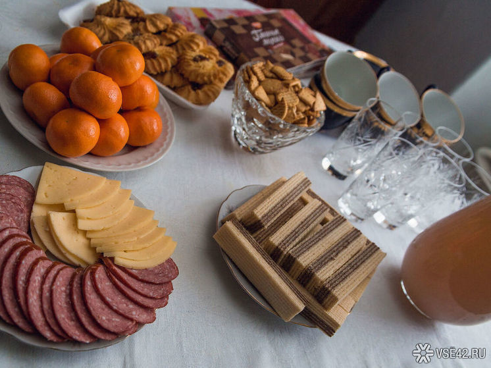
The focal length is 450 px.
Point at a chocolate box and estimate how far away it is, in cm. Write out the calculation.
Location: (266, 42)
Edges: (206, 27), (326, 56)
Apparent size = √((326 - 206)² + (56 - 27)²) = 123 px
True size ≈ 19.1 cm
Depth = focal length × true size / apparent size = 450 × 19.1 / 123 = 69.9 cm
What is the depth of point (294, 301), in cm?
41.4
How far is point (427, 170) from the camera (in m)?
0.572
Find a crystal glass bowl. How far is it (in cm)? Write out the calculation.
Location: (262, 122)
Edges: (232, 103), (295, 142)
Apparent size = √((295 - 232)² + (142 - 103)²) = 74 px
True size ≈ 8.9 cm
Depth = focal length × true size / apparent size = 450 × 8.9 / 74 = 54.1 cm
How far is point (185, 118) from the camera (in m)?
0.584
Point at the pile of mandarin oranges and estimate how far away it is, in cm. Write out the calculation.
Location: (87, 94)
Edges: (9, 58), (160, 127)
Apparent size = √((160 - 9)² + (127 - 58)²) = 166 px
True size ≈ 16.6 cm
Depth = focal length × true size / apparent size = 450 × 16.6 / 166 = 45.0 cm
